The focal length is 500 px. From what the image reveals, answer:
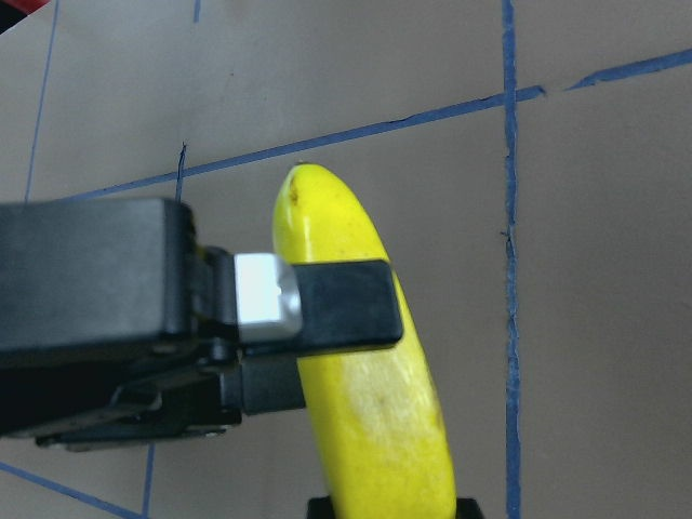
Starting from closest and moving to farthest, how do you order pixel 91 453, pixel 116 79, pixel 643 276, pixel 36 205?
1. pixel 36 205
2. pixel 643 276
3. pixel 91 453
4. pixel 116 79

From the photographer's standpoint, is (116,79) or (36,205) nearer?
(36,205)

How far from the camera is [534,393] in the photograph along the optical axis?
13.75 inches

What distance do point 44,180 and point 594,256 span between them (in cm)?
81.7

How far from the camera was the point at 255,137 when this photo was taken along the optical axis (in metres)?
0.549

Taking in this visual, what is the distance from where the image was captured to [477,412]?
36.9 cm

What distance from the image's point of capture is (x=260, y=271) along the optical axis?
0.122m

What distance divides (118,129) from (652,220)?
67.0 cm

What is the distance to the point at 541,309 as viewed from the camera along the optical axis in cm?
35.6

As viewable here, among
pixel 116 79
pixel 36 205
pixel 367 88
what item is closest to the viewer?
pixel 36 205

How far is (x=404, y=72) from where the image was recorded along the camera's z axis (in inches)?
17.87

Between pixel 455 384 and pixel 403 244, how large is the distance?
0.398 feet

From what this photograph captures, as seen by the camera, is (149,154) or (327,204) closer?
(327,204)

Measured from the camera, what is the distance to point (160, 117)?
658 mm

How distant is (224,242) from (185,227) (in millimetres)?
454

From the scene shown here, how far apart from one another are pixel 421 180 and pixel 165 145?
372 mm

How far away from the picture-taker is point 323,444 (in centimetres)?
13.5

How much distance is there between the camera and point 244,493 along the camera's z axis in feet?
1.565

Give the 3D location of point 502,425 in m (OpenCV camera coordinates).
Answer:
(0.111, 0.120, 0.357)

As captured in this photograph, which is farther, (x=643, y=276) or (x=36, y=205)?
(x=643, y=276)

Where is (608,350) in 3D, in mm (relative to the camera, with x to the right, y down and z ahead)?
(172, 61, 328)

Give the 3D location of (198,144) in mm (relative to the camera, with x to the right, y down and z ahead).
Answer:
(-179, -137, 603)

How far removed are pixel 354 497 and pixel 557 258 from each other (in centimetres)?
27.9
